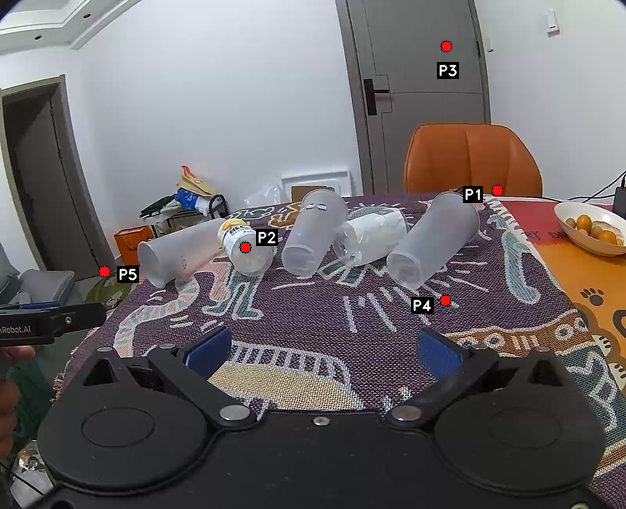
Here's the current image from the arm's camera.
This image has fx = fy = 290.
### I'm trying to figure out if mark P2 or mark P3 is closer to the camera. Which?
Mark P2 is in front.

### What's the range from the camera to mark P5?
91.6 inches from the camera.

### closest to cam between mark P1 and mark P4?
Closer: mark P4

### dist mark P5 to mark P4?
120.5 inches

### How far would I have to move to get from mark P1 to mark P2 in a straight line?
They're about 32.1 inches apart.

